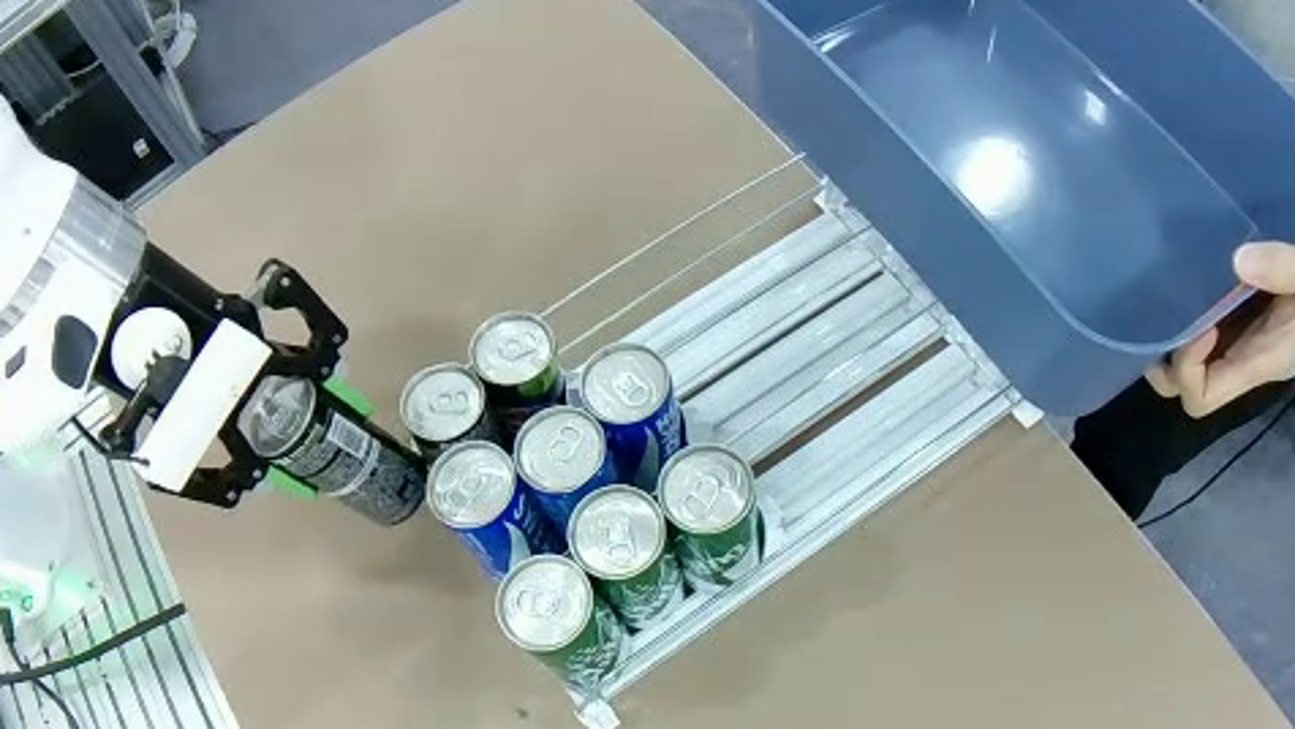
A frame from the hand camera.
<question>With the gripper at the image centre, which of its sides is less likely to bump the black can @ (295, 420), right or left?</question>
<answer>Right</answer>
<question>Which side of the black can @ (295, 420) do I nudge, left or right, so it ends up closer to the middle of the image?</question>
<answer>Left</answer>
